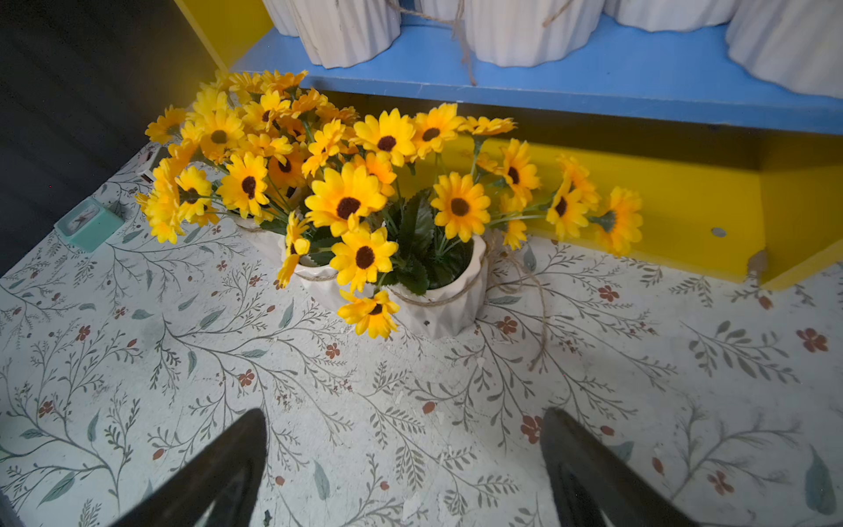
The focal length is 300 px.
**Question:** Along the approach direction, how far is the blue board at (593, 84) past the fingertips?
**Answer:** ~0.15 m

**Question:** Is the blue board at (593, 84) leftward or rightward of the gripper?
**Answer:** Right

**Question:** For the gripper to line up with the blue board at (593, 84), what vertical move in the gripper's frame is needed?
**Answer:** Up: 0.10 m

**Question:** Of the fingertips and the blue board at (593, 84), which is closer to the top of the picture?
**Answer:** The blue board at (593, 84)

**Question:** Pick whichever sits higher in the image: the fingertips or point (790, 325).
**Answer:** Point (790, 325)

